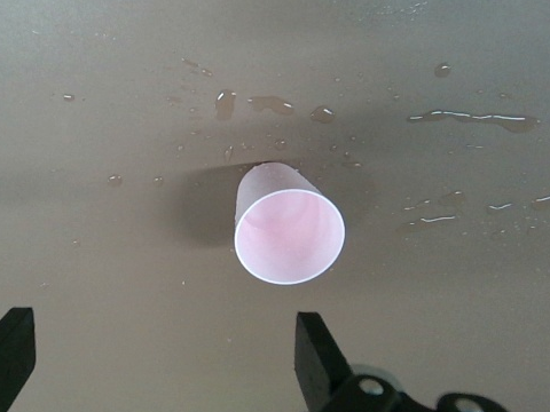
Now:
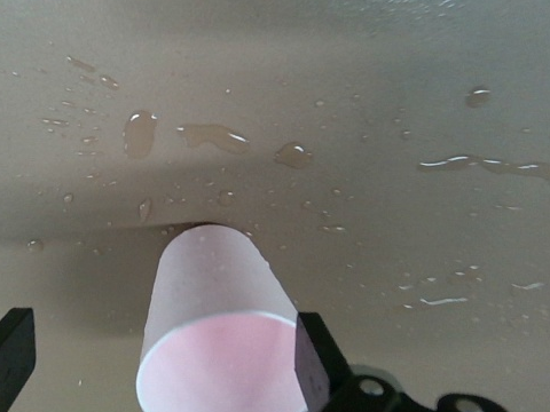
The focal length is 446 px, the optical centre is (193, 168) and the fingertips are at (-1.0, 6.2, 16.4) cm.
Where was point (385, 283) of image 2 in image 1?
[393, 205]
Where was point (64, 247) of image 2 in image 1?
[177, 182]
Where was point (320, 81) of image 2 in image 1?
[337, 65]
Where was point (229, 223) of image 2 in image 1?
[283, 162]
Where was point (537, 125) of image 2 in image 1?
[488, 87]
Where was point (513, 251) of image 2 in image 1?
[485, 179]
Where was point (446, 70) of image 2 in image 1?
[419, 54]
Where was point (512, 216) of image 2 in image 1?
[480, 153]
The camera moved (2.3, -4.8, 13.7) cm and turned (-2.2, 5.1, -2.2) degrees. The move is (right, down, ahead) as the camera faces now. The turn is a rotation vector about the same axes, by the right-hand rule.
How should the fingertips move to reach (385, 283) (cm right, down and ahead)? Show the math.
Same point in image 1: (393, 205)
Lens distortion: small
With the camera's turn undone = (393, 205) rotated by (2.2, -5.1, 2.2) degrees = (345, 193)
Shift in y = 193 - 283 = -90 px
Pixels from centre = 193 - 168 = 25 px
Depth = (focal length * move down - pixels from centre * move ahead) / shift = (446 * (-4.8) - 25 * 13.7) / (-90) = (-2140.8 - 342.5) / (-90) = -2483.3 / (-90) = 27.6 cm
Right of the camera = (x - centre x) * depth / focal length = (385 - 193) * 27.6 / 446 = 11.9 cm
Down from the camera = (y - centre y) * depth / focal length = (283 - 168) * 27.6 / 446 = 7.1 cm
From the fingertips = (right, down, depth) - fingertips = (11.9, 7.1, 27.6) - (-1.0, 6.2, 16.4) = (12.9, 0.9, 11.2) cm
Between the fingers? no
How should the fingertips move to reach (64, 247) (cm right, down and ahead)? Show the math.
Same point in image 1: (177, 182)
Lens distortion: small
With the camera's turn undone = (177, 182) rotated by (2.2, -5.1, 2.2) degrees = (137, 164)
Shift in y = 164 - 247 = -83 px
Pixels from centre = 164 - 168 = -4 px
Depth = (focal length * move down - pixels from centre * move ahead) / shift = (446 * (-4.8) - (-4) * 13.7) / (-83) = (-2140.8 - (-54.8)) / (-83) = -2086 / (-83) = 25.1 cm
Right of the camera = (x - centre x) * depth / focal length = (64 - 193) * 25.1 / 446 = -7.3 cm
Down from the camera = (y - centre y) * depth / focal length = (247 - 168) * 25.1 / 446 = 4.4 cm
From the fingertips = (right, down, depth) - fingertips = (-7.3, 4.4, 25.1) - (-1.0, 6.2, 16.4) = (-6.3, -1.8, 8.7) cm
Between the fingers? no
